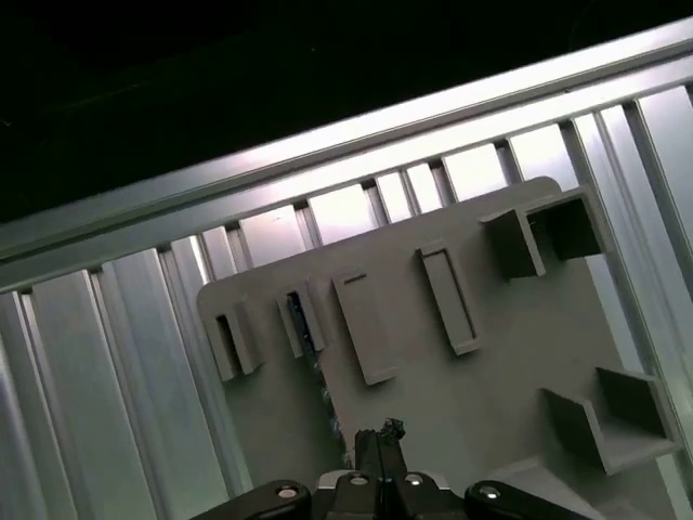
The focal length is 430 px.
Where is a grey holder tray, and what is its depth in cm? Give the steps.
Location: (448, 313)
Opposite edges: (248, 462), (613, 344)
Apparent size = sqrt((613 - 248)^2 + (462 - 344)^2) = 384 px
True size ≈ 20.6 cm
Depth = focal length * true size / apparent size = 430 * 20.6 / 384 = 23.1 cm
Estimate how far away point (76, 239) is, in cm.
23.5
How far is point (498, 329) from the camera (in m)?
0.230
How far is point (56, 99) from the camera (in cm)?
96.3
